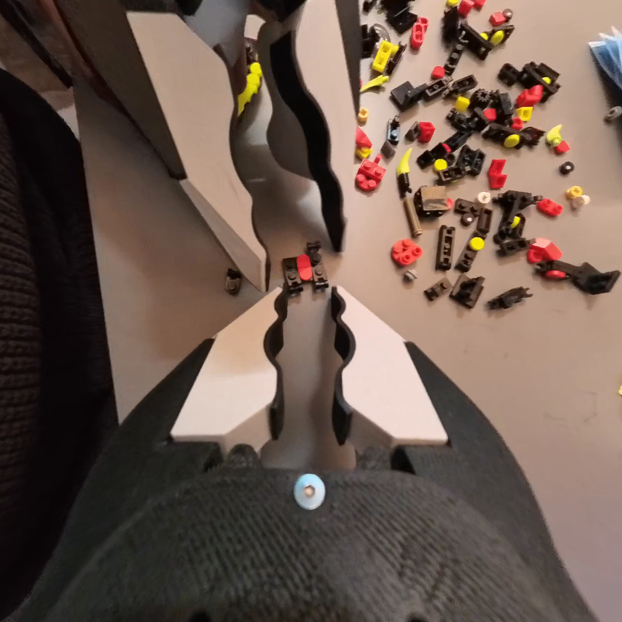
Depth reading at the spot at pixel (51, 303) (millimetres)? approx. 131 millimetres
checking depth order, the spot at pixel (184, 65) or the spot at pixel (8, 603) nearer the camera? the spot at pixel (184, 65)
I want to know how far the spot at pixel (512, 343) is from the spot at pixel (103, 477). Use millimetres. approx. 203 millimetres
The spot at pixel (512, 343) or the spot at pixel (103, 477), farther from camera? the spot at pixel (512, 343)
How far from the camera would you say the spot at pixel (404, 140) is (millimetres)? approx. 178 millimetres
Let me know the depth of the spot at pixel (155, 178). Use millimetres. approx. 161 millimetres
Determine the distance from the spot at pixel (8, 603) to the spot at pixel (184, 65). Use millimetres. approx. 254 millimetres
